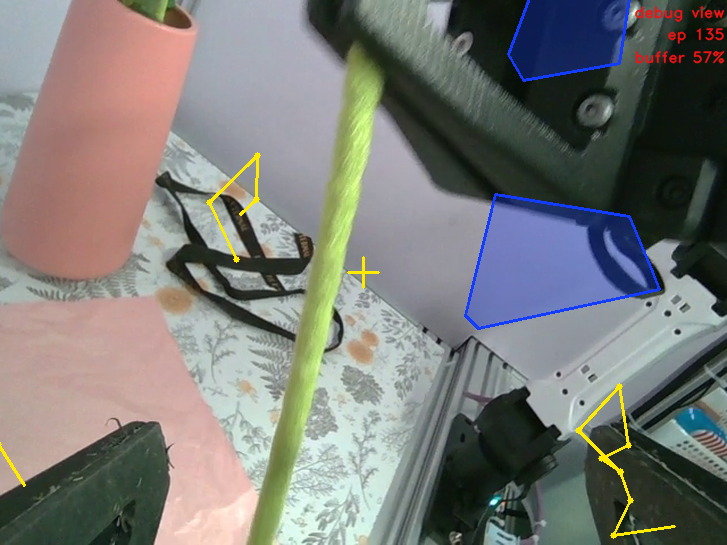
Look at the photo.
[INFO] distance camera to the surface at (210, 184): 30.5 inches
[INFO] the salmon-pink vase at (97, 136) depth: 16.2 inches
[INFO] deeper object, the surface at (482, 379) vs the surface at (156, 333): the surface at (482, 379)
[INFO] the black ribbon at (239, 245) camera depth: 27.5 inches
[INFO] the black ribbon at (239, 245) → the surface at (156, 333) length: 8.5 inches
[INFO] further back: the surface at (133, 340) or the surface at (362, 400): the surface at (362, 400)
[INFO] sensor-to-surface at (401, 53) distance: 3.4 inches
